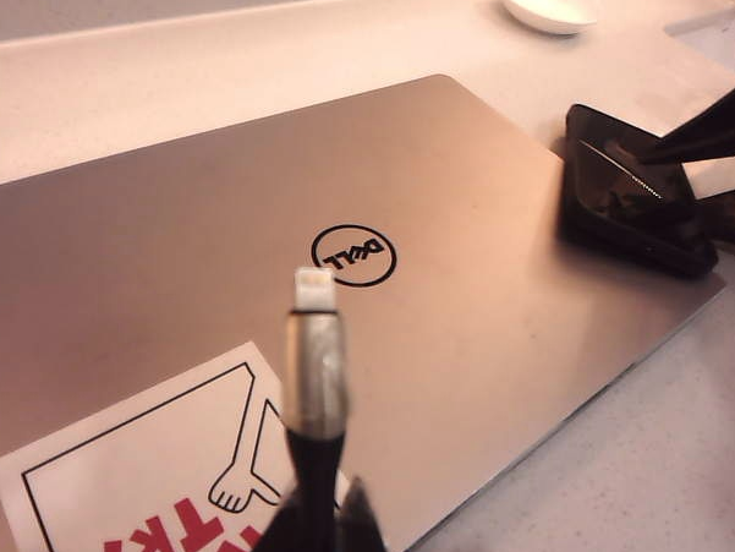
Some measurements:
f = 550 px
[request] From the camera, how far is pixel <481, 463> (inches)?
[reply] Around 8.0 inches.
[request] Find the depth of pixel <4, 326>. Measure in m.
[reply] Around 0.210 metres.
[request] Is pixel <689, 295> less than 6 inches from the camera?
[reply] No.
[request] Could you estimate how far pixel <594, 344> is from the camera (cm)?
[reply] Around 24.6 centimetres.
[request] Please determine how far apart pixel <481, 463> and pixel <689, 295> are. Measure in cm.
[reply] Around 15.3 centimetres.
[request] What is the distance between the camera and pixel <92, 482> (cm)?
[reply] Around 17.9 centimetres.
